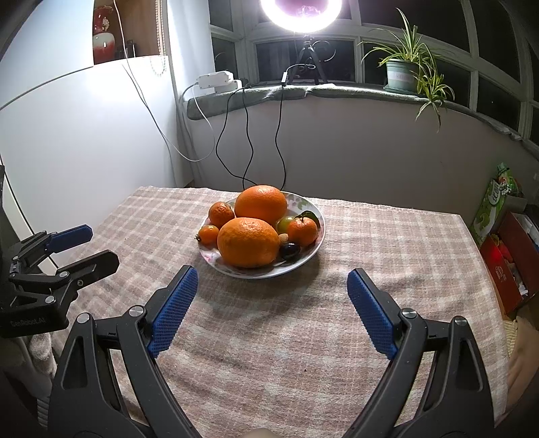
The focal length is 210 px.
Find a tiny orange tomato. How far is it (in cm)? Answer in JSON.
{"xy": [208, 234], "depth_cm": 26.4}
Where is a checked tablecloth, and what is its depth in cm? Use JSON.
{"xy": [387, 243], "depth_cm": 27.6}
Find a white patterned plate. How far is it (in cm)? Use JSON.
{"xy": [315, 246], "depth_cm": 24.7}
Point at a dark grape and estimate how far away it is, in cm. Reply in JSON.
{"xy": [290, 250], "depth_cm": 23.7}
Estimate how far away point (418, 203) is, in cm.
59.7
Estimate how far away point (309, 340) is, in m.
0.18
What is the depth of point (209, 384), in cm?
14.3
